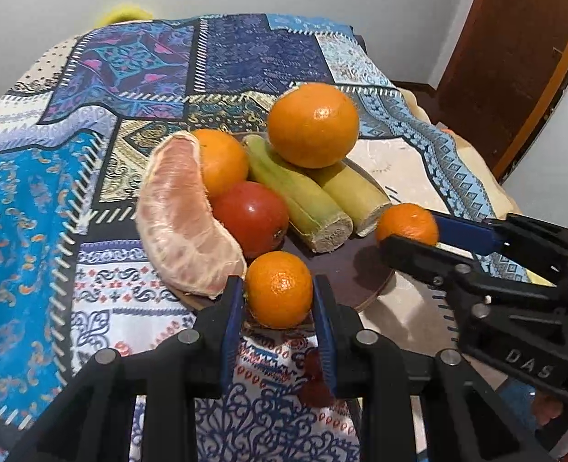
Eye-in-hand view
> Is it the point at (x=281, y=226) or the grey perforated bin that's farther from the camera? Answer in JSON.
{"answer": null}
> Give me the direct distance from the tomato at (x=252, y=217) to the point at (x=248, y=371). Report lengths in meters. Answer in JSON.
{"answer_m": 0.090}
> Could you estimate how far the pomelo wedge is from the camera? Report lengths in meters. Answer in JSON.
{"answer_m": 0.146}
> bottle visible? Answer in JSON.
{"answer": false}
> From the camera, how far is the mandarin at (x=279, y=289)? Report lengths in meters. Answer in JSON.
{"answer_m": 0.105}
> How much distance separates the camera from the dark round plate at (x=363, y=279)? Report lengths in meters. Answer in JSON.
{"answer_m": 0.178}
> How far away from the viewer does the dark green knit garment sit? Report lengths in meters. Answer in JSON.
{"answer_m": null}
